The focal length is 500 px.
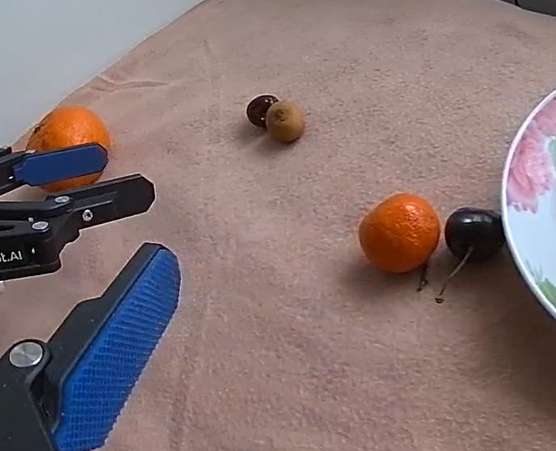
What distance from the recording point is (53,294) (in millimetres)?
303

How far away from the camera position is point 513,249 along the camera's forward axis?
0.579ft

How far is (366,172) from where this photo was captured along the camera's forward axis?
10.89 inches

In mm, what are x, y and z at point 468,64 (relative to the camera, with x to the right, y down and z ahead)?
(126, -105, 297)

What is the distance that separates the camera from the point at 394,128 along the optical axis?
28.8 centimetres

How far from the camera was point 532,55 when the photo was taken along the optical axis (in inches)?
10.99

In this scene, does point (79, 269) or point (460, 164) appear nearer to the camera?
point (460, 164)

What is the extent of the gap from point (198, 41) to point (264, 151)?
0.202 metres

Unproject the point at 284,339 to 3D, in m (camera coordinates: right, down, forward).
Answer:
(0.001, 0.053, 0.228)

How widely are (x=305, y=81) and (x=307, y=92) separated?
0.045 ft

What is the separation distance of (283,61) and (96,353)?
0.336 meters

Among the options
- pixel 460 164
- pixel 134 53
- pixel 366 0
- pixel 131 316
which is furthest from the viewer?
pixel 134 53

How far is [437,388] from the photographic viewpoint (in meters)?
0.186

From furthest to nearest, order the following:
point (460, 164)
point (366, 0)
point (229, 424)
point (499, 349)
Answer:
point (366, 0) > point (460, 164) > point (229, 424) > point (499, 349)

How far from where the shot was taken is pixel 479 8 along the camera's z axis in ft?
1.078

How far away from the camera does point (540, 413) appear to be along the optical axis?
16.1 cm

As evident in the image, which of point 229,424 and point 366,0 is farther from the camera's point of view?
point 366,0

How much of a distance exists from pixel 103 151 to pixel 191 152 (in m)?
0.072

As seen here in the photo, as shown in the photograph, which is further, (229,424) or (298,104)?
(298,104)

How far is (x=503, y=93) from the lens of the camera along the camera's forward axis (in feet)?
0.886

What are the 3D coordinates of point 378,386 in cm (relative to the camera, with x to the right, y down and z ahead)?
(3.9, 6.8, 19.7)

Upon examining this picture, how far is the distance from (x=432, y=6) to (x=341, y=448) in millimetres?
328

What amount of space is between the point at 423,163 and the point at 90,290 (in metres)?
0.214
